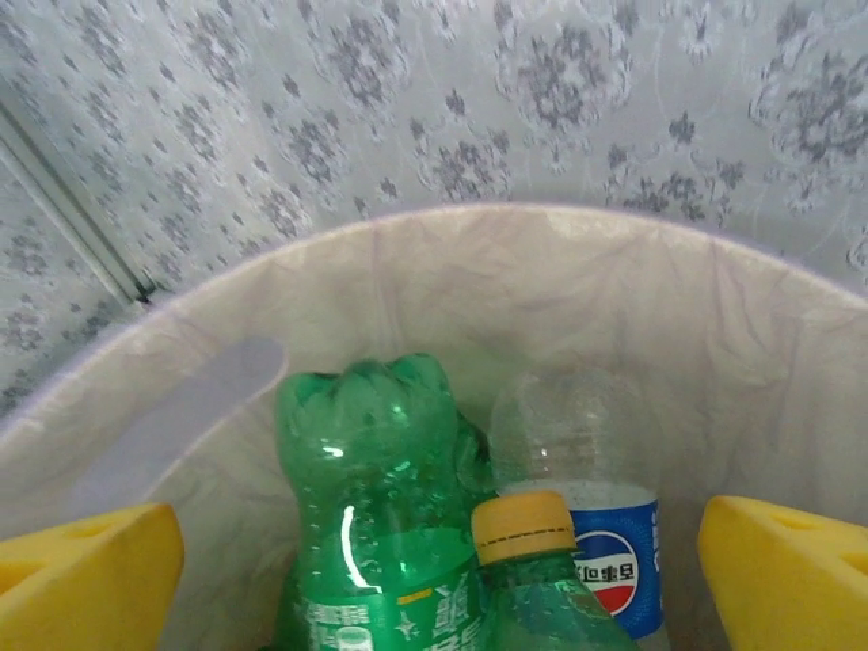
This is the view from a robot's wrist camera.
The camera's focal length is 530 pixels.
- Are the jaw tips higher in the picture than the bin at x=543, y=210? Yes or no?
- no
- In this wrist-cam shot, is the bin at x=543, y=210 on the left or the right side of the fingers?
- right
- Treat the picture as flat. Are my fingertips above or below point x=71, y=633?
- above
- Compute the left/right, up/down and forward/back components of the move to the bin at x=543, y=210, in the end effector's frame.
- 35 mm to the right, 32 mm up, 105 mm forward
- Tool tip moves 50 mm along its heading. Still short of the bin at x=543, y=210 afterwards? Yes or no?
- yes
